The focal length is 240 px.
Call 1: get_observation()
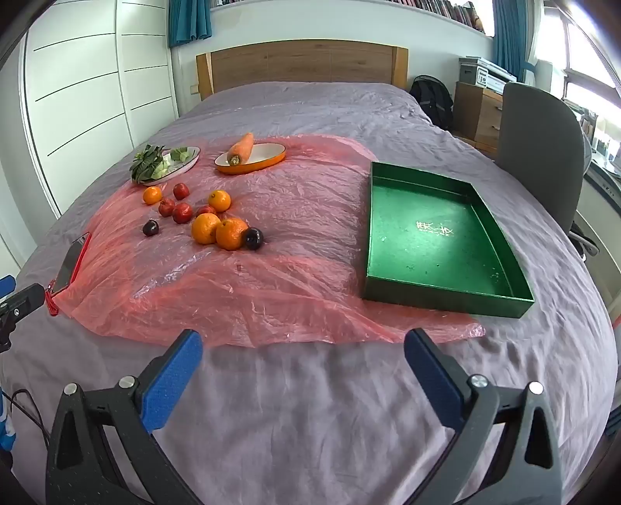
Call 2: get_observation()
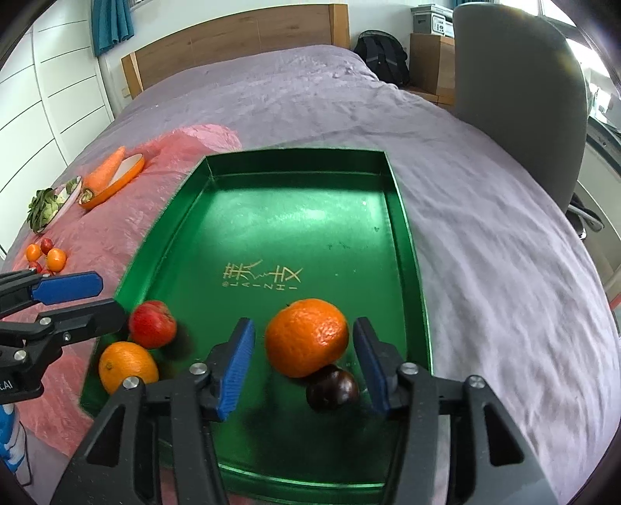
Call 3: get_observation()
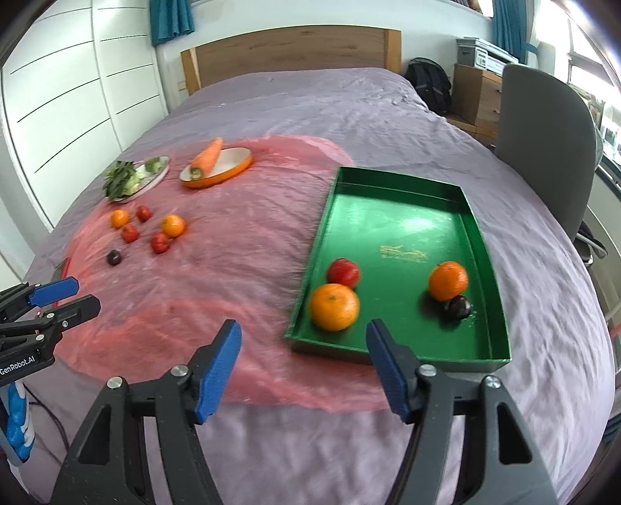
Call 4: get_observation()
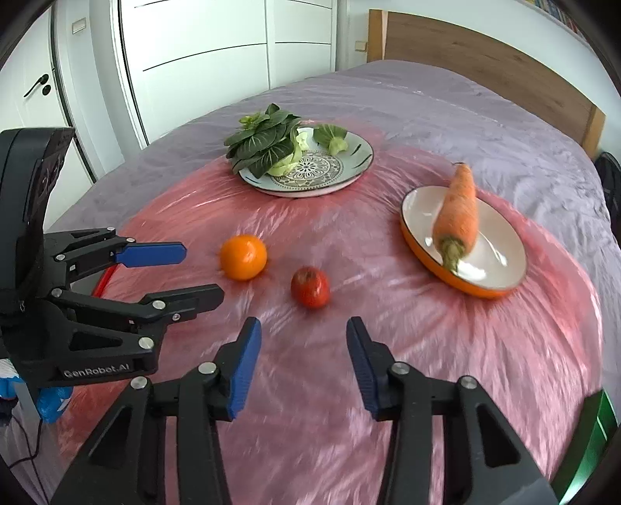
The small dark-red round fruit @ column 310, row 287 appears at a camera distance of 17 cm.
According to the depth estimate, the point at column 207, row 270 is 21 cm from the camera.
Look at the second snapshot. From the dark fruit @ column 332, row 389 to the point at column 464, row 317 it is 10 cm.
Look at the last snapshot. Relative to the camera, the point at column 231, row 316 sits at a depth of 18 cm.
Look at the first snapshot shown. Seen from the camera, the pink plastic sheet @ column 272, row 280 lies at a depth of 24 cm.
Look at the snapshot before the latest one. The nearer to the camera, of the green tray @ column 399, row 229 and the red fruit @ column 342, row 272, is the red fruit.
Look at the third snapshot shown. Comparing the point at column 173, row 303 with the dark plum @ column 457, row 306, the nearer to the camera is the dark plum @ column 457, row 306.
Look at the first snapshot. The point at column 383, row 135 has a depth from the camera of 67 cm.
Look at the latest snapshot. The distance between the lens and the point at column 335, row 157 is 35 cm.
